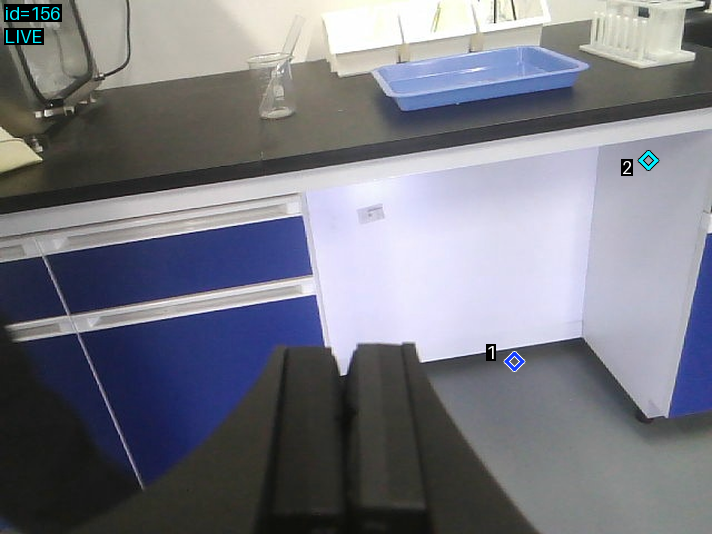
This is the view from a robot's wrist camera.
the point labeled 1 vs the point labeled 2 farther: the point labeled 1
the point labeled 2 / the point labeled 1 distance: 587 millimeters
